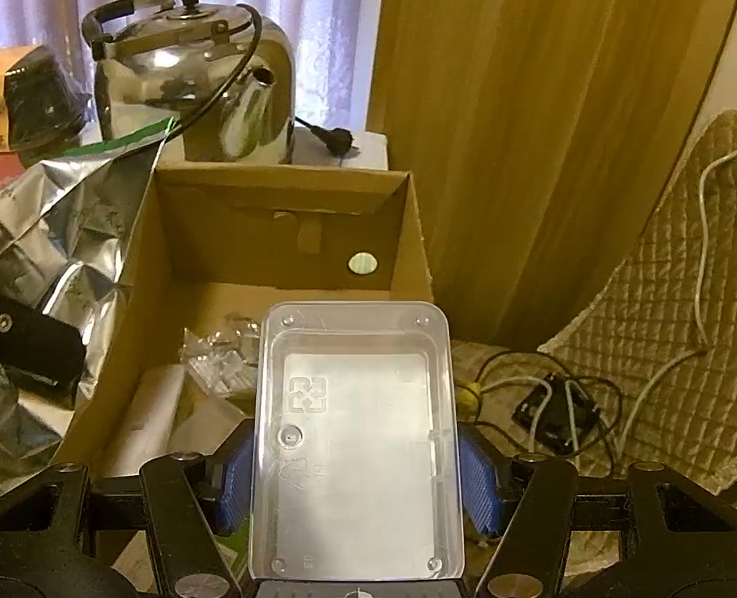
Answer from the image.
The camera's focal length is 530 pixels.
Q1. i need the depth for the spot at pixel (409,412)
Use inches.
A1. 5.4 inches

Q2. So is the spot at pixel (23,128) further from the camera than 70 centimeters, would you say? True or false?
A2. false

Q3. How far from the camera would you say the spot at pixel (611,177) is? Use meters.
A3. 0.778 meters

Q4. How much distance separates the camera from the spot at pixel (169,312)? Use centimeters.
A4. 45.2 centimeters

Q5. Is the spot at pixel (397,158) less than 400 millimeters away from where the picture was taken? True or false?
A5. false

